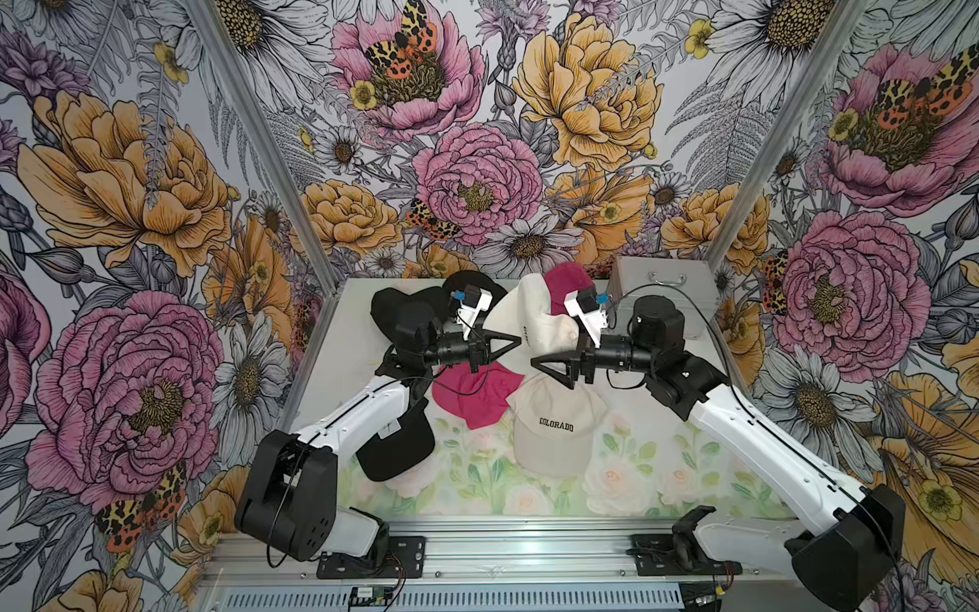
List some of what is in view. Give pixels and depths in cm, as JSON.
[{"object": "black cap with white logo", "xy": [403, 443], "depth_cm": 88.6}, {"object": "black cap", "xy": [385, 305], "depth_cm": 112.3}]
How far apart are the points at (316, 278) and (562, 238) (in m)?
0.766
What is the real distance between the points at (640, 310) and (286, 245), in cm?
92.2
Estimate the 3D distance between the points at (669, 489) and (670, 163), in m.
0.776
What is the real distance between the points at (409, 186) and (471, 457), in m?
0.699
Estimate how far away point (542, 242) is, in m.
1.163
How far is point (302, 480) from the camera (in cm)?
43.1
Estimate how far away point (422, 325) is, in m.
0.627
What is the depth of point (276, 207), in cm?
98.3
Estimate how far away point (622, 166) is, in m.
0.980
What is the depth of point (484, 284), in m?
1.244
